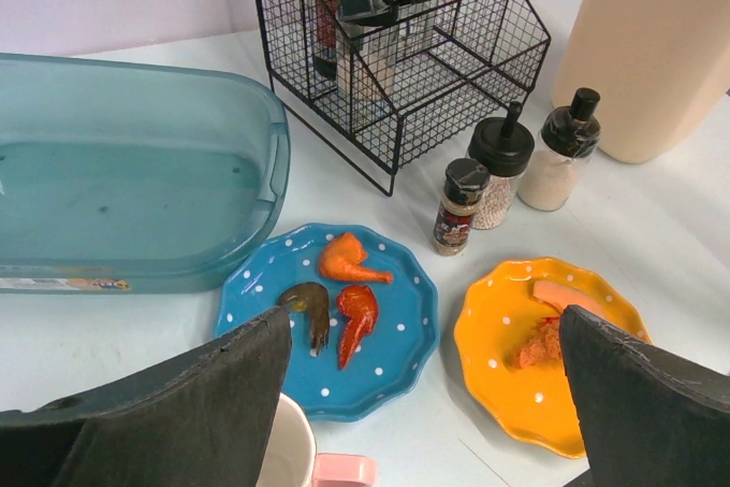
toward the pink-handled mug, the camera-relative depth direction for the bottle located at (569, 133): closer
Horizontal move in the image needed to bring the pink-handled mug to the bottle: right.
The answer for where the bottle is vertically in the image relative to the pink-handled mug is up.
